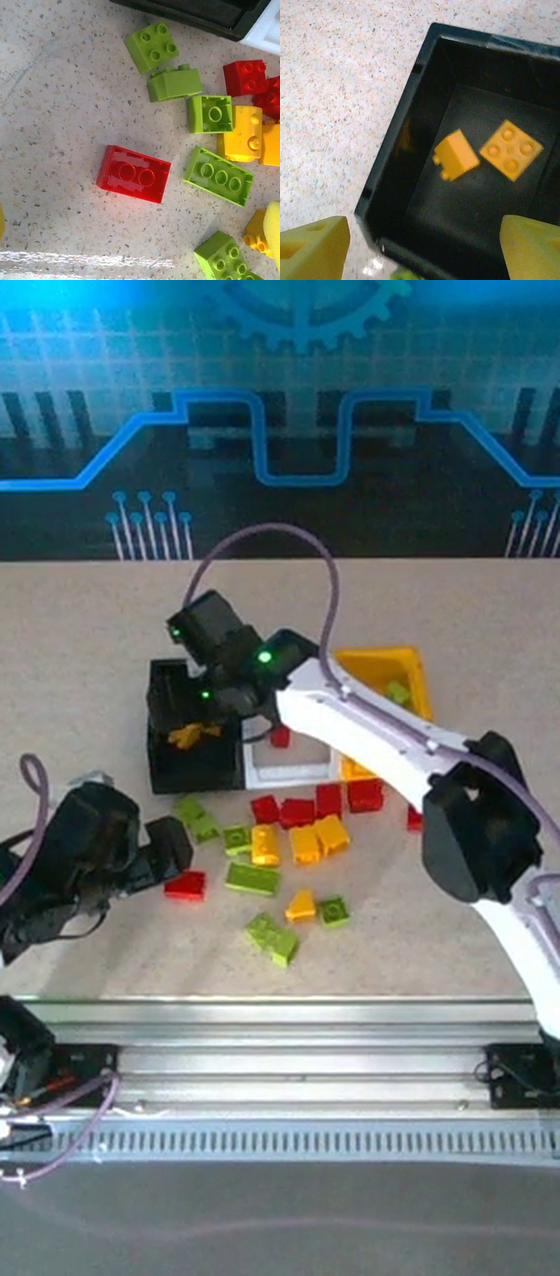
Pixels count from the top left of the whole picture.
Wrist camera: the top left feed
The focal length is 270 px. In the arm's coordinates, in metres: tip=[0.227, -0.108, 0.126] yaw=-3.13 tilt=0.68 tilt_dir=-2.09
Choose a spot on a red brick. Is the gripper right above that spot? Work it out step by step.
Red brick: at (133, 173)
Spot straight below the gripper: (76, 176)
Gap right in the image ~ 0.038 m
Gap up in the image ~ 0.003 m
Image right, in the arm's axes = (cos(yaw), sin(yaw)) = (cos(-3.13), sin(-3.13)) = (-1.000, -0.012)
Image up, in the arm's axes = (-sin(yaw), cos(yaw)) = (0.012, -1.000)
Move = gap right * image right + gap up * image up = 0.038 * (-1.000, -0.012) + 0.003 * (0.012, -1.000) = (-0.038, -0.003) m
New position = tip + move = (0.227, -0.108) + (-0.038, -0.003) = (0.189, -0.111) m
Distance to move = sqrt((-0.038)**2 + (-0.003)**2) = 0.038 m
Lined up (within 0.02 m)? 0.038 >= 0.02, so no
